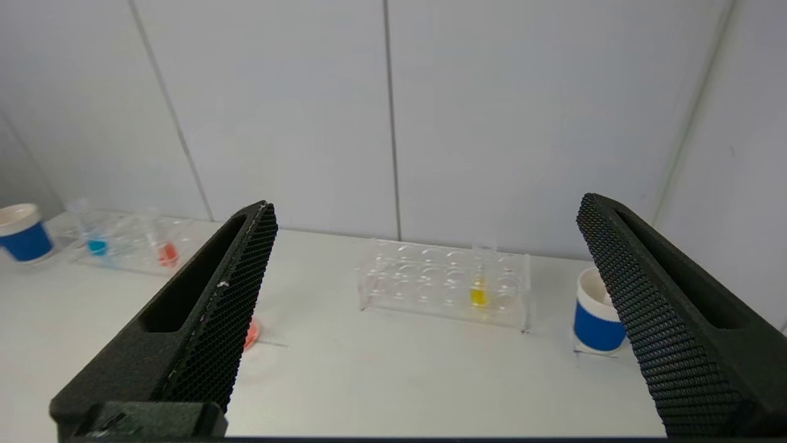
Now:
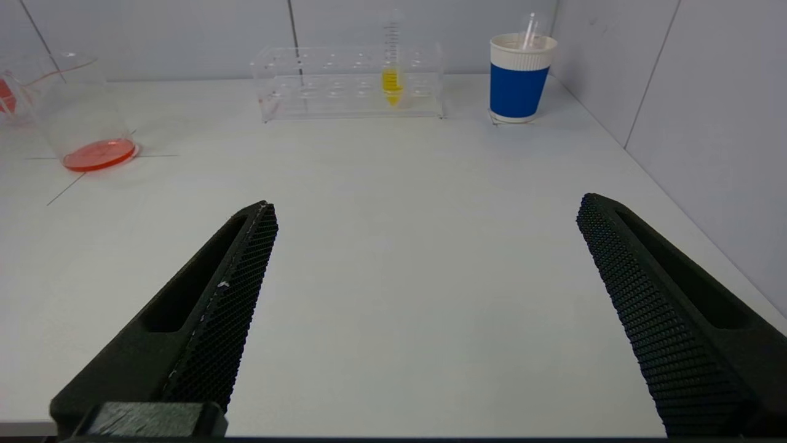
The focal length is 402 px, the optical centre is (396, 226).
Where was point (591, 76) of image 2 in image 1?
hidden
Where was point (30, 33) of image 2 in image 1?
[195, 189]
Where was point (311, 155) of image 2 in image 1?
[397, 369]
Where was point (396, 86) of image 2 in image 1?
[482, 300]
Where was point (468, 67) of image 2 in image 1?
[560, 251]
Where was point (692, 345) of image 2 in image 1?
on the gripper
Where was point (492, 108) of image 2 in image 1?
[575, 333]
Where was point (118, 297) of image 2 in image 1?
out of view
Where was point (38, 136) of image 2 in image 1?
hidden
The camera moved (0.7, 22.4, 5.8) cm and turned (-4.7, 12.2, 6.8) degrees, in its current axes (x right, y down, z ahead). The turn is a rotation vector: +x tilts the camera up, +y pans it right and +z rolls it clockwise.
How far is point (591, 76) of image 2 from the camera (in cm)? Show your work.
Match in image 1: hidden, so can't triangulate
Estimated depth: about 52.1 cm
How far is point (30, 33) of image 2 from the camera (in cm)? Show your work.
Match in image 1: (195, 189)
Lens distortion: small
Without the rotation = (195, 189) rotated by (4.7, -12.2, -6.8) degrees = (65, 181)
Disparity in y = 181 - 33 = 148 px
Pixels from centre = 181 - 226 = -45 px
Depth = (focal length * move down - pixels from centre * move ahead) / disparity = (402 * 22.4 - (-45) * 5.8) / 148 = (9004.8 - (-261)) / 148 = 9265.8 / 148 = 62.6 cm
